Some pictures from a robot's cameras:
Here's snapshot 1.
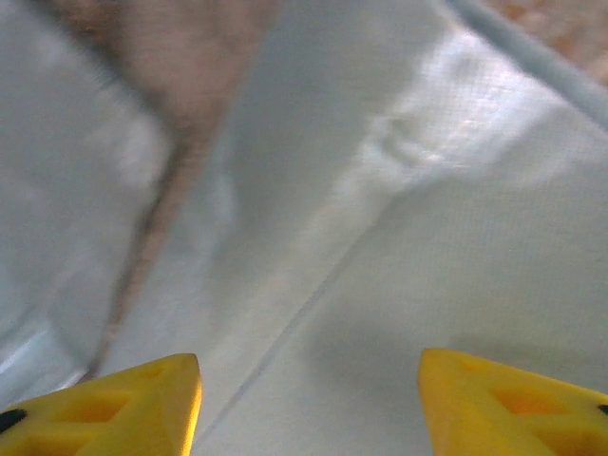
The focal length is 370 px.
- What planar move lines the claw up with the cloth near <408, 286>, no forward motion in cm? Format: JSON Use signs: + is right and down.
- {"right_cm": 2.8, "down_cm": -1.3}
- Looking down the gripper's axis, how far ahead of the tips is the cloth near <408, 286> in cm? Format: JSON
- {"answer_cm": 1.7}
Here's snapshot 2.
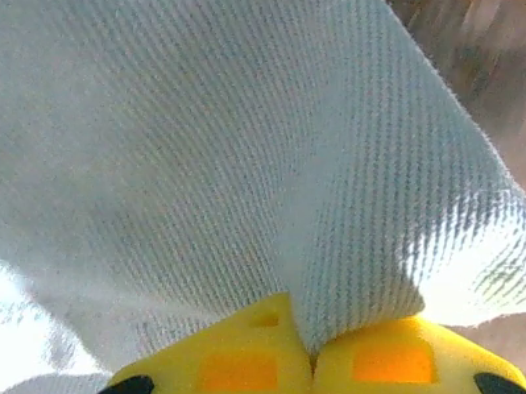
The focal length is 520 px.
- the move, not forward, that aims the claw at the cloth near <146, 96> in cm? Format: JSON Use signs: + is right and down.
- {"right_cm": -3.2, "down_cm": -3.3}
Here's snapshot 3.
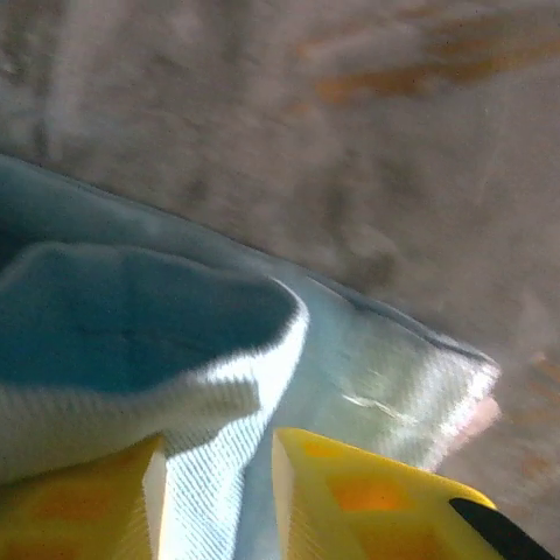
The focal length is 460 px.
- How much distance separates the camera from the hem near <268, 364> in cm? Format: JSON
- {"answer_cm": 9.5}
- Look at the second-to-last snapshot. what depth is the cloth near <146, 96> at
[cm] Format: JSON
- {"answer_cm": 10.1}
